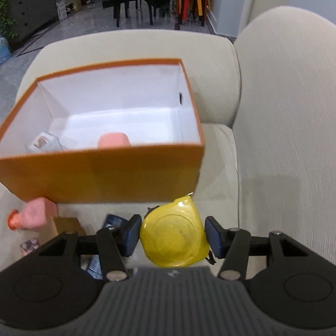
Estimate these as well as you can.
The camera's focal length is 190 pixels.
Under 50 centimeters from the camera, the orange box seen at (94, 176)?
yes
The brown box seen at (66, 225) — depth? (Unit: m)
0.206 meters
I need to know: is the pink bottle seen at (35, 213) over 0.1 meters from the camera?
yes
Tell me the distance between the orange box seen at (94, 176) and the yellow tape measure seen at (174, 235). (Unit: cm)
12.4 centimeters
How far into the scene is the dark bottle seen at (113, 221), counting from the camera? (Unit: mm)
224 millimeters
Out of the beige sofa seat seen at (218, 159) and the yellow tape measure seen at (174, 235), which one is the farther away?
the beige sofa seat
